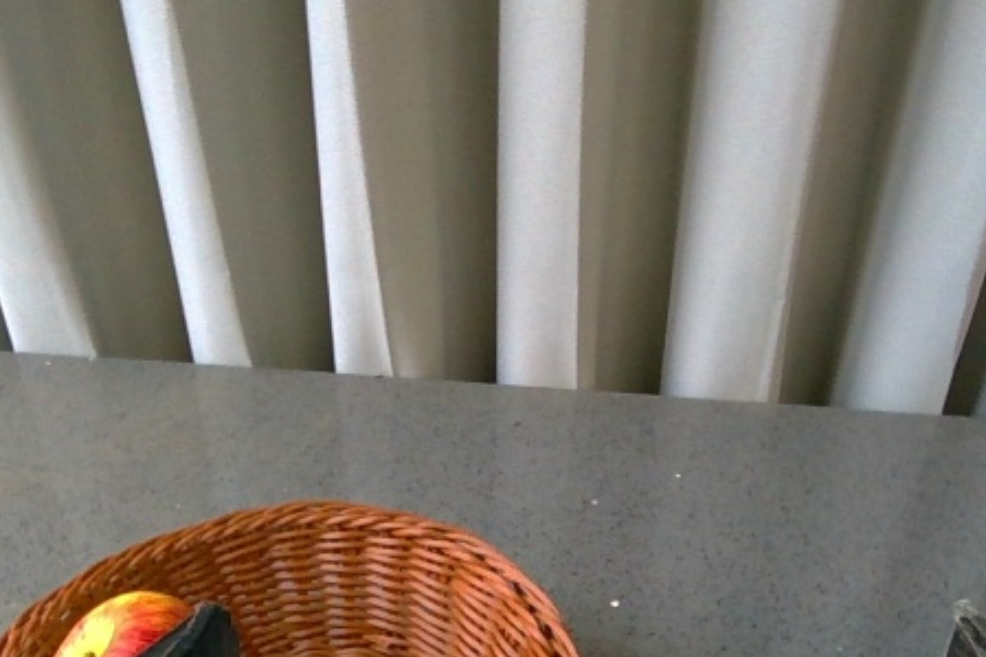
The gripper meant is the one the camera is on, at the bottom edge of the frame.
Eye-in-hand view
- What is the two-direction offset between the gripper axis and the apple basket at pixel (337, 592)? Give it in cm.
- left: 8.7 cm; down: 19.8 cm
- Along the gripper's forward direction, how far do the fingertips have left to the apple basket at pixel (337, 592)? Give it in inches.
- roughly 9.8 in
